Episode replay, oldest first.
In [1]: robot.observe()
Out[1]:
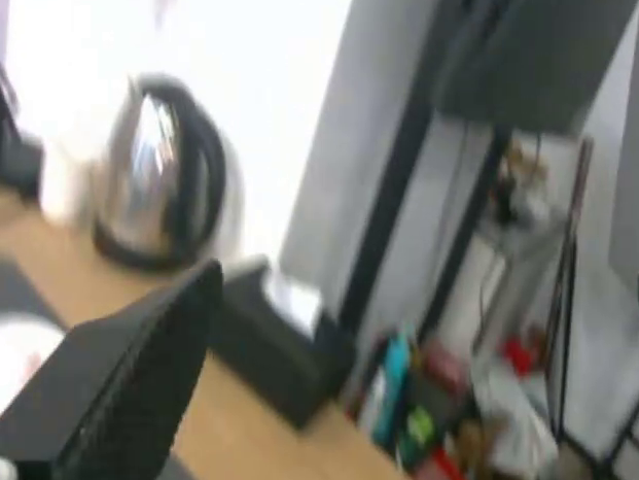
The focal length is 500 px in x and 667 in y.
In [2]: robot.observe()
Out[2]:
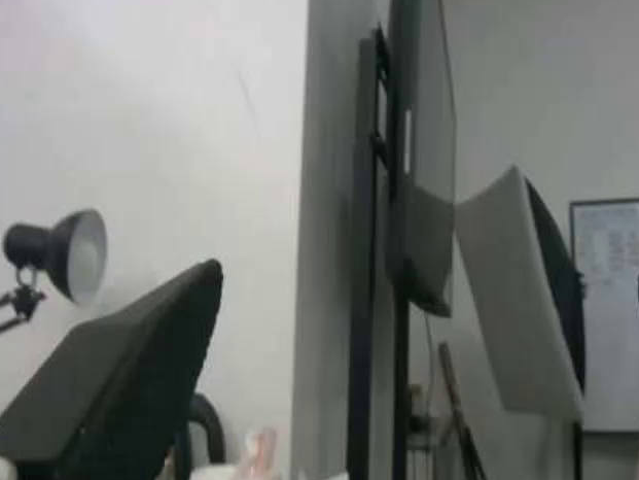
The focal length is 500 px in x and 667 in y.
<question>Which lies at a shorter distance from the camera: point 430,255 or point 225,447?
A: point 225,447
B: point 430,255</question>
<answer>A</answer>
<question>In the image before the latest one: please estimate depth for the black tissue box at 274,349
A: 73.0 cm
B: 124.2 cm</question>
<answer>A</answer>
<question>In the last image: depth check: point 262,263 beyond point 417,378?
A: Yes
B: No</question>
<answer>B</answer>
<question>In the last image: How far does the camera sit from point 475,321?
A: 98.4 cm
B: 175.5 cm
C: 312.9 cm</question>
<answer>C</answer>
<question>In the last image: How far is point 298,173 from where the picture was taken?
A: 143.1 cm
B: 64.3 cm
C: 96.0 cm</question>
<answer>C</answer>
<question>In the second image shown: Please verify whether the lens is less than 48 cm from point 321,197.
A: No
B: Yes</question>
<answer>A</answer>
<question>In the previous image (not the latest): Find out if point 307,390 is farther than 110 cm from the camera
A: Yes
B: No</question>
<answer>B</answer>
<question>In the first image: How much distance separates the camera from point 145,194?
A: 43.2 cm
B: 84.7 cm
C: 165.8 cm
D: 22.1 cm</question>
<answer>B</answer>
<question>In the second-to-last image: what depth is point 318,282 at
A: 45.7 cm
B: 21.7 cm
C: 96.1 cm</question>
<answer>C</answer>
